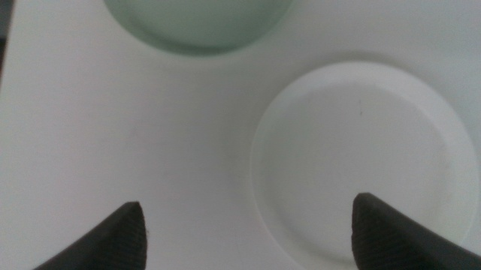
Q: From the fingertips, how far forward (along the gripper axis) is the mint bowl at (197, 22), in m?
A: 0.240
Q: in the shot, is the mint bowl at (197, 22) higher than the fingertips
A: yes
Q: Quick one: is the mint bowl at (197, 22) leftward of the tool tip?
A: yes
